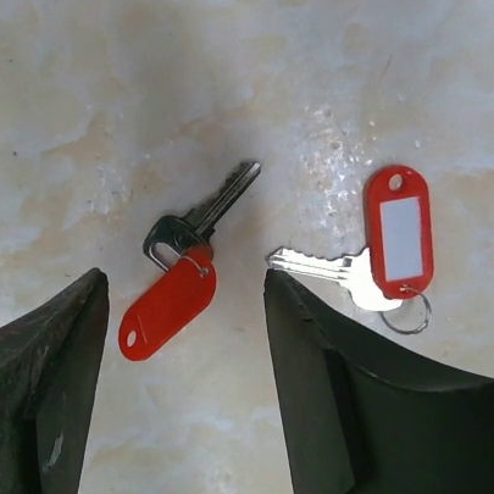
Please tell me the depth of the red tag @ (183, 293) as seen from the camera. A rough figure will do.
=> ~17 cm
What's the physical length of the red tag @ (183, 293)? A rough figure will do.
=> ~5 cm
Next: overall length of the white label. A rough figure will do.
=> ~3 cm
